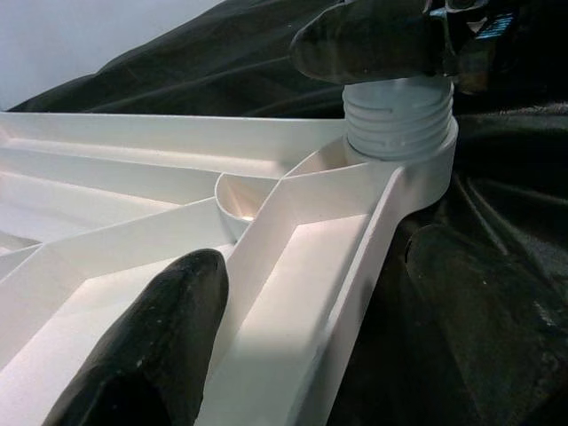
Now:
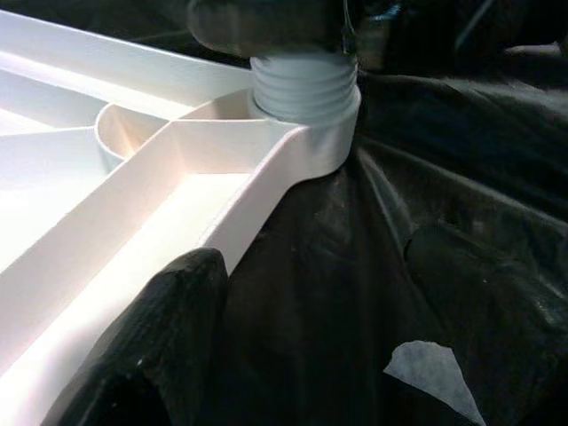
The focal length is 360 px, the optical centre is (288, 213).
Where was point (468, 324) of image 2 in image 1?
on the gripper
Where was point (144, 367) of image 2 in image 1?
on the gripper
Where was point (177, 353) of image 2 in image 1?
on the gripper
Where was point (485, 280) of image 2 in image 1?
on the gripper
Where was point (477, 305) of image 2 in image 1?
on the gripper
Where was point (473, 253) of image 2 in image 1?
on the gripper
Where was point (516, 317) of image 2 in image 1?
on the gripper
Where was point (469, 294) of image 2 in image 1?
on the gripper
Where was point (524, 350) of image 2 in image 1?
on the gripper
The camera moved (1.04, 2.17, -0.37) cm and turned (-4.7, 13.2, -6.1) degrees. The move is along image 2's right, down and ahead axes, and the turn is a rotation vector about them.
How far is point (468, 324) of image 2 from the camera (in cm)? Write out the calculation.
Match in image 1: it moves with the camera, so can't triangulate
Depth ≈ 7.5 cm
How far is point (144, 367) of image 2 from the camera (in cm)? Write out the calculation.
Match in image 1: it moves with the camera, so can't triangulate
Depth ≈ 5.6 cm
